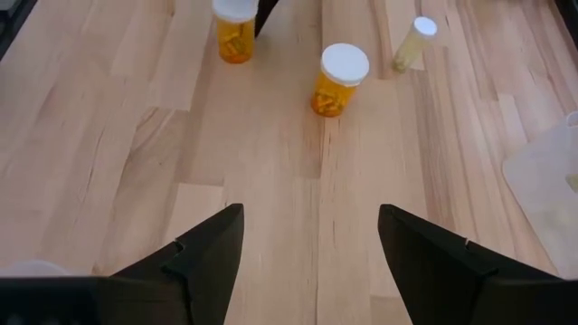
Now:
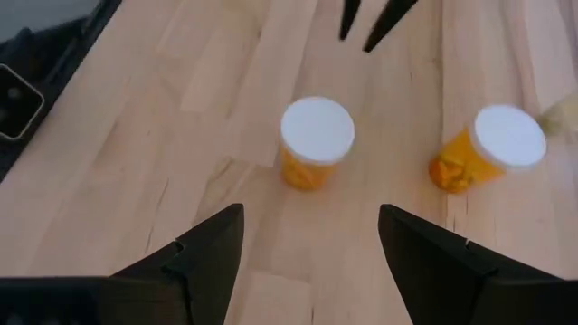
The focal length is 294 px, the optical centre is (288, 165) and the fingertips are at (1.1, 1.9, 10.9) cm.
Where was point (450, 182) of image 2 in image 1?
[324, 108]
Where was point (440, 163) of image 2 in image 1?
[318, 97]
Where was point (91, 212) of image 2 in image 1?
[38, 159]
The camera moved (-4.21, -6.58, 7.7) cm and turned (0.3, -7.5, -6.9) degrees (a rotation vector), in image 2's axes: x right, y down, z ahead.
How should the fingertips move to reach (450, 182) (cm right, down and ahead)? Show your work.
Same point in image 1: (324, 108)
Lens distortion: small
With the camera's turn undone = (324, 108) rotated by (-0.3, 7.5, 6.9) degrees = (371, 115)
Disparity in x = 371 - 450 = -79 px
Pixels from centre = 371 - 288 = 83 px
Depth = (focal length · move right - pixels from centre · move ahead) / disparity = (294 · (-4.21) - 83 · 7.7) / (-79) = (-1237.74 - 639.1) / (-79) = -1876.84 / (-79) = 23.8 cm
Right of the camera = (x - centre x) · depth / focal length = (450 - 288) · 23.8 / 294 = 13.1 cm
Down from the camera = (y - centre y) · depth / focal length = (182 - 165) · 23.8 / 294 = 1.4 cm
Offset = (right, down, depth) - fingertips = (13.1, 1.4, 23.8) - (1.1, 1.9, 10.9) = (12.0, -0.5, 12.9) cm
Would the fingertips close on that exact spot? no
